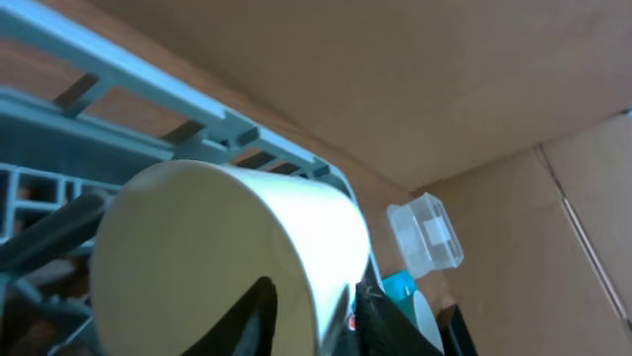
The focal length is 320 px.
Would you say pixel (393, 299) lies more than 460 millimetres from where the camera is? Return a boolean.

True

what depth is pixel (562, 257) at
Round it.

About 104 centimetres

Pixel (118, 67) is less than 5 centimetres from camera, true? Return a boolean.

False

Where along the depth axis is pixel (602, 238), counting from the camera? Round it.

About 99 centimetres

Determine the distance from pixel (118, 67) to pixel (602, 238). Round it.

About 133 centimetres

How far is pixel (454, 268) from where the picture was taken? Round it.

About 119 centimetres

